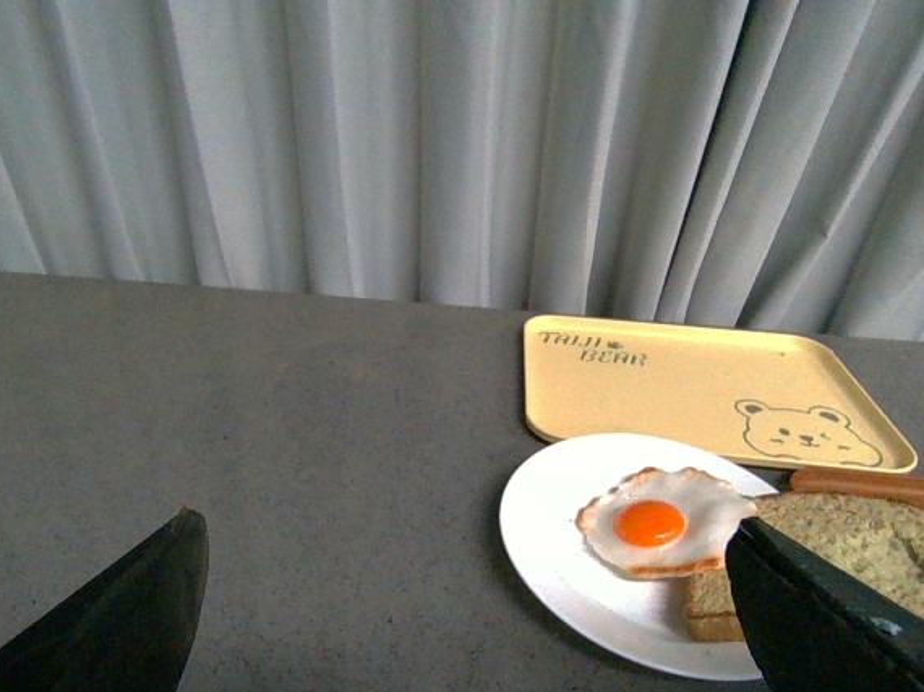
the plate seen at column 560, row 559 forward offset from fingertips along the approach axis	22.9cm
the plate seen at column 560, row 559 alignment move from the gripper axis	9.1cm to the right and 22.7cm down
